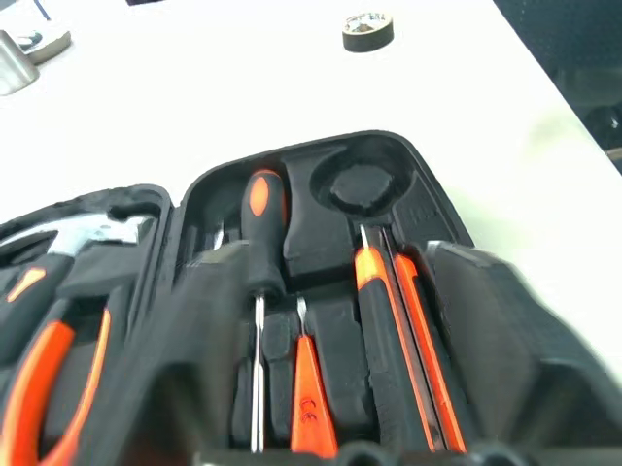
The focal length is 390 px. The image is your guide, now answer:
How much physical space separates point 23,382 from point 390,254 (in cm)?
17.3

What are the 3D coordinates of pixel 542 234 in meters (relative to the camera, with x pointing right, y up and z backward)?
(0.117, 0.001, -0.191)

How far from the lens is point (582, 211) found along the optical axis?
0.639 feet

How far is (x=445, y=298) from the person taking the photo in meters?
0.100

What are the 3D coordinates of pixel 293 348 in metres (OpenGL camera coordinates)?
(-0.007, -0.047, -0.160)

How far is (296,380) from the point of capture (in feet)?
0.492

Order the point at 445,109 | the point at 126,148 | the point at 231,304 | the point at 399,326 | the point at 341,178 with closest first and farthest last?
the point at 231,304, the point at 399,326, the point at 341,178, the point at 445,109, the point at 126,148

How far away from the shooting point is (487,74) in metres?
0.293

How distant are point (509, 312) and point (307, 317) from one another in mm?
110

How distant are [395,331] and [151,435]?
0.107 meters

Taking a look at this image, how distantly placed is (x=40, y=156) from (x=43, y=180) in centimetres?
4.8

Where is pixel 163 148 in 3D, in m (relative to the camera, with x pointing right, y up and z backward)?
(-0.124, 0.075, -0.324)

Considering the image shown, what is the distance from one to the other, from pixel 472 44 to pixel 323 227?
248 millimetres

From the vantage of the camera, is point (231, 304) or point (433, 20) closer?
point (231, 304)

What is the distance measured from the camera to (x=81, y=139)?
37.1 cm

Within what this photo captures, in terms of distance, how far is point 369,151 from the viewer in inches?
8.87

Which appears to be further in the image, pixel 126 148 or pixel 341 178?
pixel 126 148

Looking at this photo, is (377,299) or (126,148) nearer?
(377,299)

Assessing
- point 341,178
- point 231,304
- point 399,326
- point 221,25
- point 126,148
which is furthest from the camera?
point 221,25

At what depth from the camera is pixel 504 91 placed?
0.275 metres

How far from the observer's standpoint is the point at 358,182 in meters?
0.220

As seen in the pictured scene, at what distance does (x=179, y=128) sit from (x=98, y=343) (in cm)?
21.8

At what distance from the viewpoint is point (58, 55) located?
574 mm
